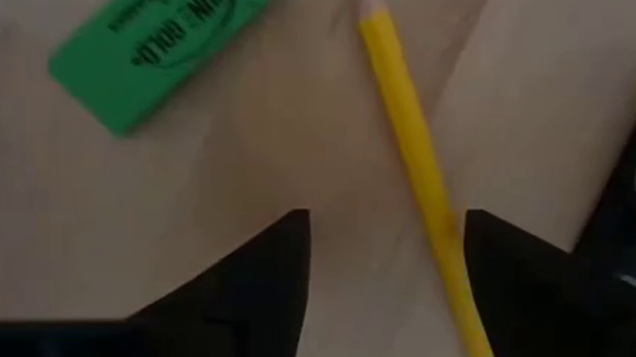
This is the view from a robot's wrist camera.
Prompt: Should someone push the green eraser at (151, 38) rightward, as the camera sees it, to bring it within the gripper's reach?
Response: Yes.

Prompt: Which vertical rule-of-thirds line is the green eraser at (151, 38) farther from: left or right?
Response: Right.

